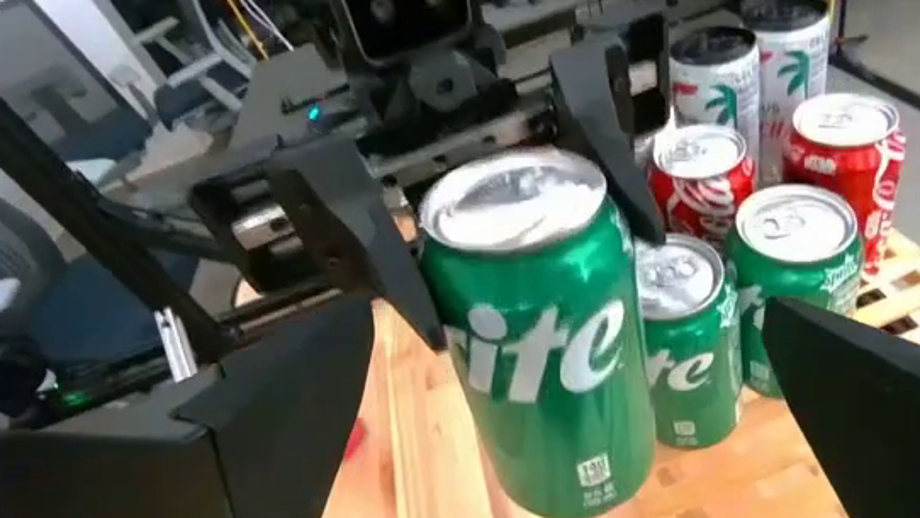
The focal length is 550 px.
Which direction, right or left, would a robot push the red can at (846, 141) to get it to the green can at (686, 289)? left
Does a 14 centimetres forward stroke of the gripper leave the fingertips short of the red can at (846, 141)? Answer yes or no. yes
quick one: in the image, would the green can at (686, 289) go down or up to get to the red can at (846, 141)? up
